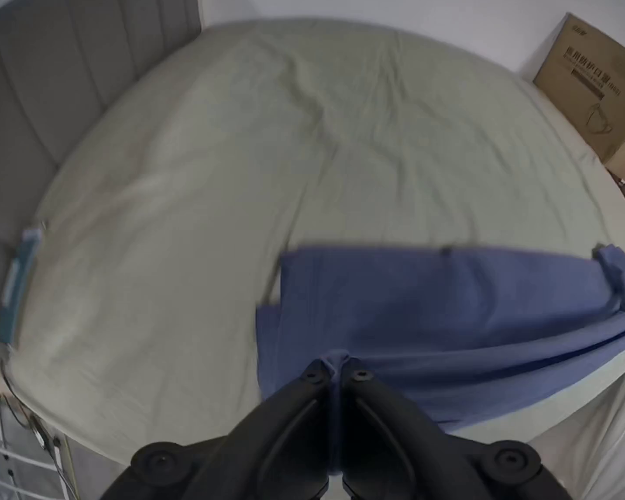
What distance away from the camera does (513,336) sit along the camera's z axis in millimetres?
177

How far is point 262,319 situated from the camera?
0.180 m

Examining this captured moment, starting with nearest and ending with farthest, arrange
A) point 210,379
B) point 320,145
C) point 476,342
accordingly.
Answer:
point 210,379 → point 476,342 → point 320,145

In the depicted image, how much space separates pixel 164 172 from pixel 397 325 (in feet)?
0.961

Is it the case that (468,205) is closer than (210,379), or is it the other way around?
(210,379)

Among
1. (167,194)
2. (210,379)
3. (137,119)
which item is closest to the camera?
(210,379)

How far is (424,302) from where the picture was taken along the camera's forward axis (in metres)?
0.193

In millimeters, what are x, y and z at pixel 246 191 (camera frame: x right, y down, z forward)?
(-66, -58, 238)

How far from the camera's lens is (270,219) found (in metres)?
0.222

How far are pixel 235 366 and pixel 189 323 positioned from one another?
50 mm

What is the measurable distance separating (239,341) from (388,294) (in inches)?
4.83

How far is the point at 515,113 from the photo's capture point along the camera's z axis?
1.334 ft

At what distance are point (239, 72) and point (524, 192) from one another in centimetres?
52.3

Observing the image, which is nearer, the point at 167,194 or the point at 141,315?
the point at 141,315

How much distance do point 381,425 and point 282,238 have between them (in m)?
0.172

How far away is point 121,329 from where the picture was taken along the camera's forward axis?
0.550 feet

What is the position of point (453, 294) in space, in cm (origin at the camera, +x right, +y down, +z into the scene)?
(12.6, 3.9, 19.6)

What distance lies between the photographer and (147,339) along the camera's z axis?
16.6 centimetres

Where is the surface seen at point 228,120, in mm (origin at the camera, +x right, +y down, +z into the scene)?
(-115, -175, 297)

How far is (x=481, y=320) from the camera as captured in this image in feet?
0.610

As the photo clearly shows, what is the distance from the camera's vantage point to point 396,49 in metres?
0.507

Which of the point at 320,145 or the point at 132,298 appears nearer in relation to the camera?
the point at 132,298

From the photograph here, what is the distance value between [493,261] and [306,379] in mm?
229
